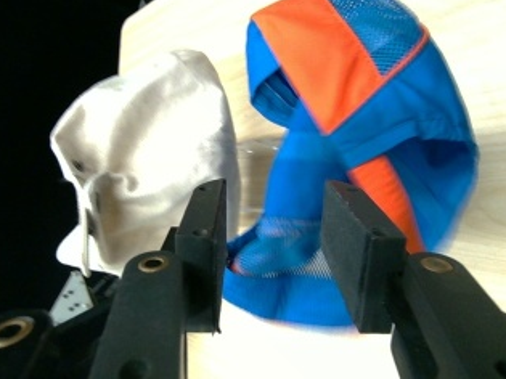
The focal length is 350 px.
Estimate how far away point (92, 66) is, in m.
1.236
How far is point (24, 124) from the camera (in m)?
1.076
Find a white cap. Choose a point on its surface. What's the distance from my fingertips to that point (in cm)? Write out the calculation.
Where the fingertips would meet: at (272, 206), depth ≈ 11.2 cm
White cap: at (138, 154), depth ≈ 22.5 cm
Forward = object depth - fingertip depth = 22.5 - 11.2 = 11.3 cm
Right of the fingertips ≈ -7.7 cm
Down from the fingertips ≈ -2.7 cm
Total distance = sqrt(forward^2 + right^2 + down^2) = sqrt(11.3^2 + (-7.7)^2 + (-2.7)^2) = 13.9 cm
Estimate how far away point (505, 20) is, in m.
0.254
